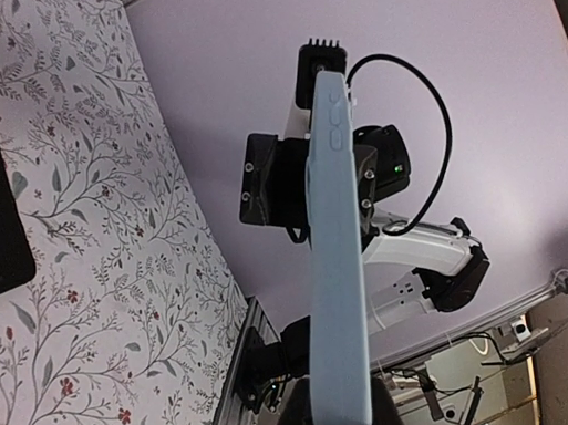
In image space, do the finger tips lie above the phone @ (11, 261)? no
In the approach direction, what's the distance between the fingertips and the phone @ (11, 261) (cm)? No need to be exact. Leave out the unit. 11
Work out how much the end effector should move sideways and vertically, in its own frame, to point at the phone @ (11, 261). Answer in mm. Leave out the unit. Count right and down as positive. (-253, 46)
